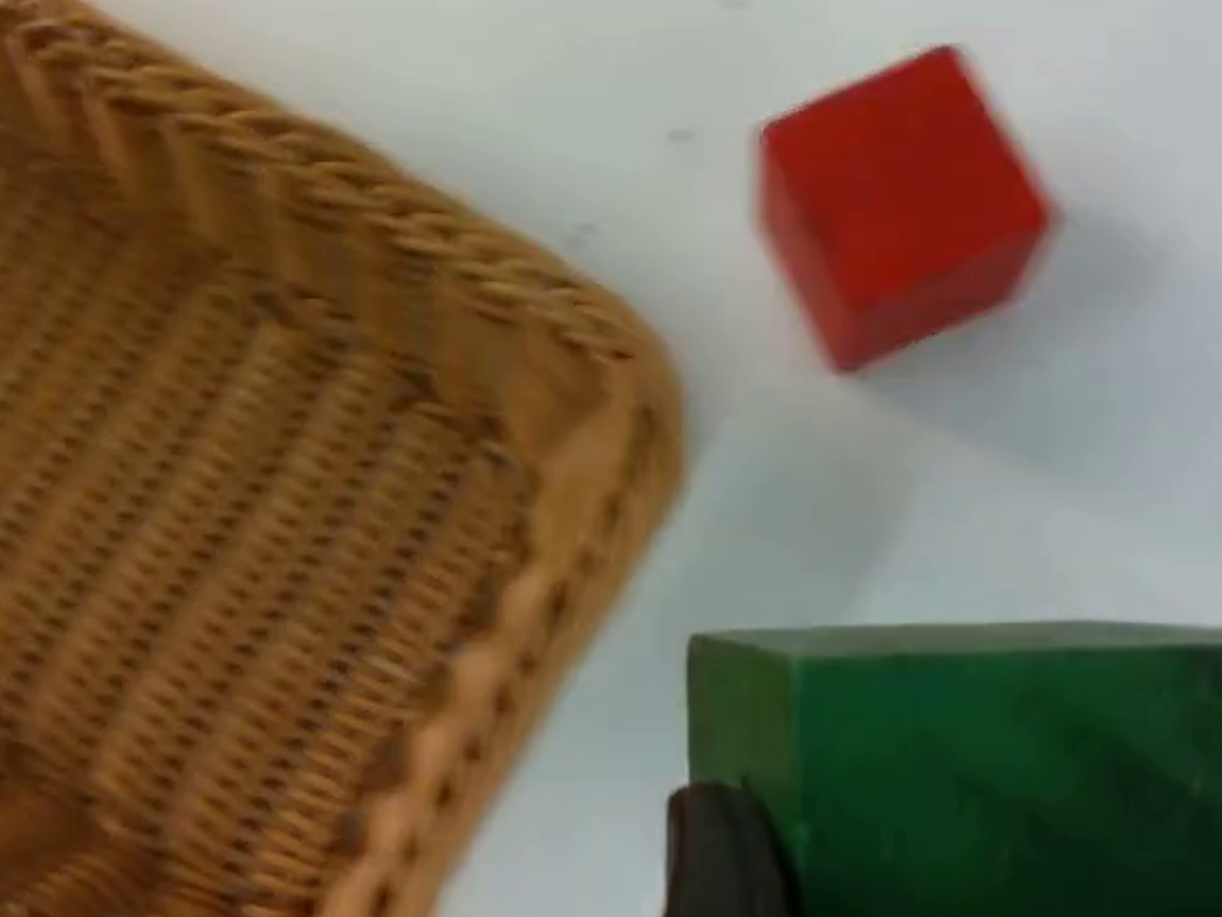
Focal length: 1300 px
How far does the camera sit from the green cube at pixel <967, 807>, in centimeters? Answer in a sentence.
In camera coordinates, the green cube at pixel <967, 807> has a depth of 9.9 cm.
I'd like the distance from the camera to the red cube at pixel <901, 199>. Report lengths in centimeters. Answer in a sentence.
From the viewpoint of this photo, the red cube at pixel <901, 199> is 28.6 cm away.
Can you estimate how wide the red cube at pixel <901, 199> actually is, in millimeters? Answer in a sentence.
In reality, the red cube at pixel <901, 199> is 61 mm wide.
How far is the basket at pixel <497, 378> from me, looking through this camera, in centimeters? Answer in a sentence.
The basket at pixel <497, 378> appears at a camera distance of 31.1 cm.
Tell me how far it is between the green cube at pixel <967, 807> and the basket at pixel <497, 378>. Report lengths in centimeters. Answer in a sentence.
Taking depth into account, the green cube at pixel <967, 807> and the basket at pixel <497, 378> are 22.3 cm apart.
